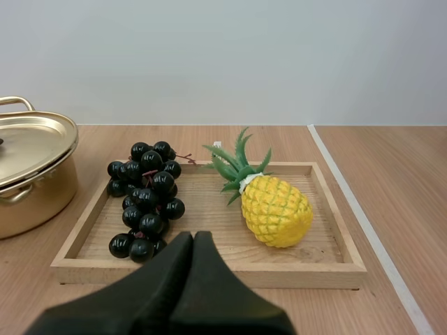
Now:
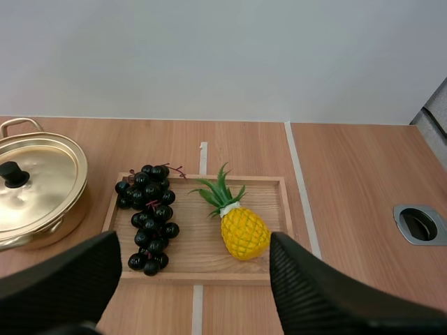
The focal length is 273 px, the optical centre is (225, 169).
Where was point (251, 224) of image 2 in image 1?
[285, 188]
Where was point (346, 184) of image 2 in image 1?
[396, 176]
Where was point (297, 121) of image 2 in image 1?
[321, 124]
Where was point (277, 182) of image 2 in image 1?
[309, 168]
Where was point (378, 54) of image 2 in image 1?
[406, 34]
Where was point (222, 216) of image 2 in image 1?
[242, 189]
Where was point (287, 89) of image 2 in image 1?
[308, 82]
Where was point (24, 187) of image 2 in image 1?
out of view
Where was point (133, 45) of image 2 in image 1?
[144, 31]
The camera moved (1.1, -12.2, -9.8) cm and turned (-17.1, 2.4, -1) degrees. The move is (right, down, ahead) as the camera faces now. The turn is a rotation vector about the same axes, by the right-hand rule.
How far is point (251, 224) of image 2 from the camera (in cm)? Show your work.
In image 1: (285, 188)
Lens distortion: small
Corrected for the turn = (285, 188) rotated by (17.1, -2.4, 1) degrees = (275, 107)
Parallax in y = 107 - 224 = -117 px
Pixels from centre = 107 - 169 = -62 px
Depth = (focal length * move down - pixels from centre * move ahead) / parallax = (273 * (-12.2) - (-62) * (-9.8)) / (-117) = (-3330.6 - 607.6) / (-117) = -3938.2 / (-117) = 33.7 cm
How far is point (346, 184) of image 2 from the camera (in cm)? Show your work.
In image 1: (396, 176)
Lens distortion: small
Corrected for the turn = (396, 176) rotated by (17.1, -2.4, 1) degrees = (387, 96)
Parallax in y = 96 - 184 = -88 px
Pixels from centre = 96 - 169 = -73 px
Depth = (focal length * move down - pixels from centre * move ahead) / parallax = (273 * (-12.2) - (-73) * (-9.8)) / (-88) = (-3330.6 - 715.4) / (-88) = -4046 / (-88) = 46.0 cm
